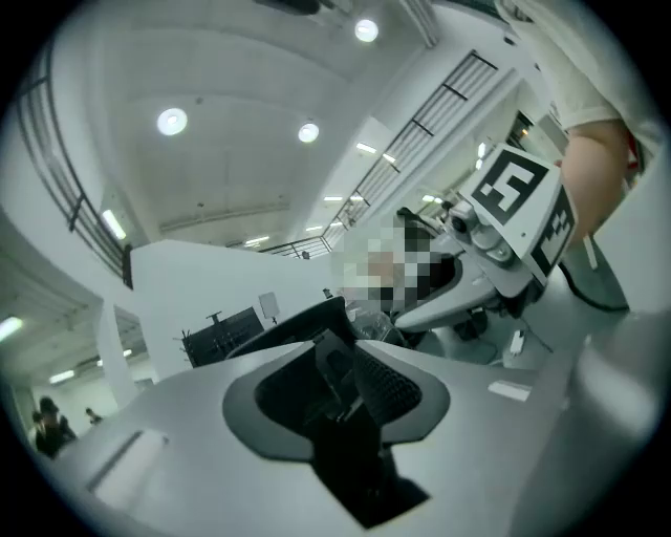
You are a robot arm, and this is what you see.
distance from camera to point (x=266, y=211)?
=> Depth: 643 cm.
What is the true 3D distance from point (x=266, y=211) to point (x=246, y=181)?
=> My estimate is 178 cm.
Point (x=246, y=181) closer than 980 cm to the lens?
=> yes
From this vantage point, how far off is point (x=226, y=165)?
=> Close to 380 cm.
Is point (x=201, y=180) set back farther from the camera than point (x=346, y=142)?
=> no
I'd like the distance from the camera to point (x=389, y=187).
=> I'd say 385 cm.
